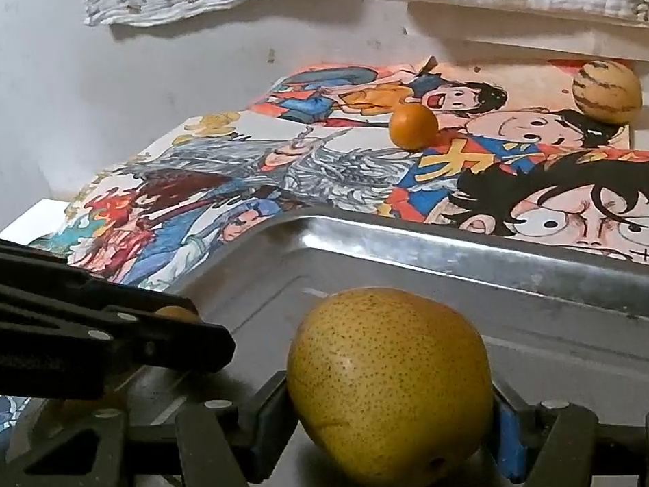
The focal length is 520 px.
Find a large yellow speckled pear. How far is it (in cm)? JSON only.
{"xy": [389, 387], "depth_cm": 11.0}
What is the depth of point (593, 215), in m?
0.26
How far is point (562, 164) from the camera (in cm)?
31.8
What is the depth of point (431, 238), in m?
0.25
